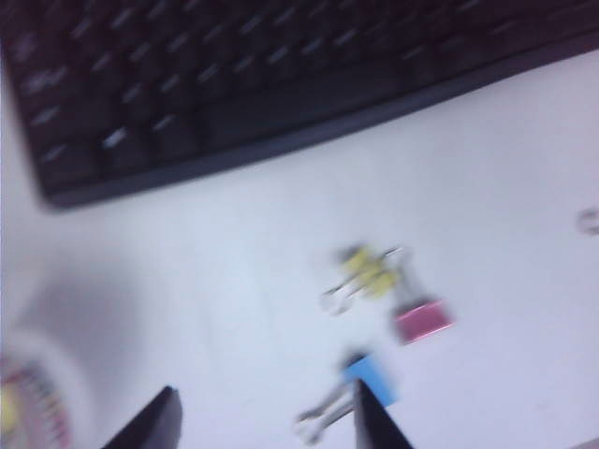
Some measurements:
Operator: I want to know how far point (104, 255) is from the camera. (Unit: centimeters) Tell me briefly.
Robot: I'd say 20.9 cm.
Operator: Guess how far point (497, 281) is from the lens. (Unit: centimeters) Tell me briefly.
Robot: The depth is 23.1 cm.
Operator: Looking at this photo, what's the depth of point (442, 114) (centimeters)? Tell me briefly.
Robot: Somewhere near 24.7 cm.
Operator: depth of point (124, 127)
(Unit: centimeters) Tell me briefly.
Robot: 20.0 cm from the camera.
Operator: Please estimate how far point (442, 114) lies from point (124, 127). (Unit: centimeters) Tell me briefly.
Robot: Close to 17.2 cm.
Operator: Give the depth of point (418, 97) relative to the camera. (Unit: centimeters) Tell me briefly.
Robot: Its depth is about 23.2 cm.
